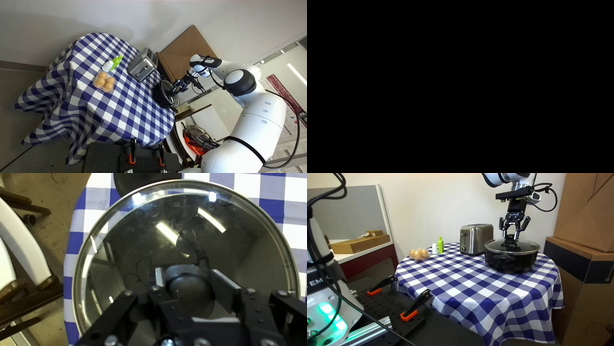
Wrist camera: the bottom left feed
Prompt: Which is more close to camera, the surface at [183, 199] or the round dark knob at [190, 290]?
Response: That would be the round dark knob at [190, 290].

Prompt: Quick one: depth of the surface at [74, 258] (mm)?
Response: Around 311mm.

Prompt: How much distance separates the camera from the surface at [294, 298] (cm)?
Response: Close to 11.8cm.

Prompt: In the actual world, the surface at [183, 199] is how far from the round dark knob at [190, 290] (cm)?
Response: I'd say 11.7cm.

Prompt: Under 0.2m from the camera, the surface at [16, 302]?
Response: nope

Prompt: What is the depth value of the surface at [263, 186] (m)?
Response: I'd say 0.306m.

